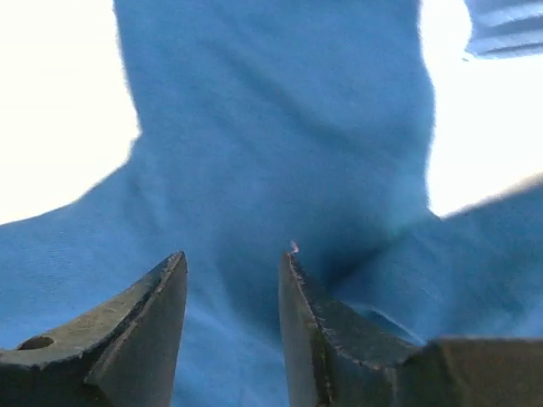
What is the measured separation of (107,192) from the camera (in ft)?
0.55

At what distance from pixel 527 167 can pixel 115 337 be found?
0.509 ft

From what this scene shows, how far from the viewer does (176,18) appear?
0.473 ft

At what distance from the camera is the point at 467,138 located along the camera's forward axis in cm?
16.2

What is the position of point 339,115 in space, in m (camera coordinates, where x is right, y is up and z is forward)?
(0.024, 0.031, 0.158)

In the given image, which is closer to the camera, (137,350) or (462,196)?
(137,350)

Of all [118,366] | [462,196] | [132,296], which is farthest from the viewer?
[462,196]

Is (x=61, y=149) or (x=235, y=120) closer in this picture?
(x=235, y=120)

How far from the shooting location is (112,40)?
16.2cm

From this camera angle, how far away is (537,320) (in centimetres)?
17.6

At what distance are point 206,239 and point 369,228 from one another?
0.07 metres

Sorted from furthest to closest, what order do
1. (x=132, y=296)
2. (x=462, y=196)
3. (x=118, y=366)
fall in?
(x=462, y=196) → (x=132, y=296) → (x=118, y=366)

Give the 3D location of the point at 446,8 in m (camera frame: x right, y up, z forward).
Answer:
(0.056, 0.063, 0.145)

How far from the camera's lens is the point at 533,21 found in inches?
5.74

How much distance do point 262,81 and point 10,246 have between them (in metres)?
0.13

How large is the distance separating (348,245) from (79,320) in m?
0.12

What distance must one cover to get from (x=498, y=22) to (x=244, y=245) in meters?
0.12

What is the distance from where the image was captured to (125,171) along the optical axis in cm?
16.4

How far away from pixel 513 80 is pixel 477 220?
53mm

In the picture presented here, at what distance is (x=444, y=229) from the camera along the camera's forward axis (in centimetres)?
17.7

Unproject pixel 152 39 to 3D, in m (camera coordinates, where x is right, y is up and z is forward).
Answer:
(-0.041, 0.056, 0.148)

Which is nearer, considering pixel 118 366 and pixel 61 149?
pixel 118 366

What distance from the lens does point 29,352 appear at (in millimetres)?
64
